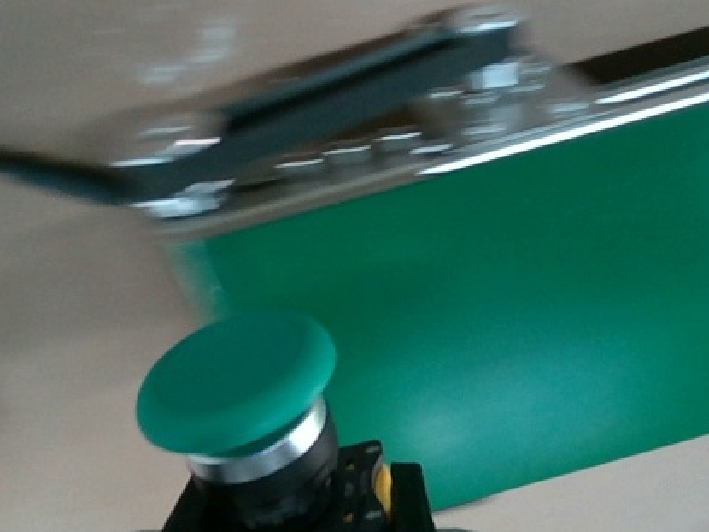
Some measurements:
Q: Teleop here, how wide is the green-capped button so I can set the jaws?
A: Approx. 3.8 cm.
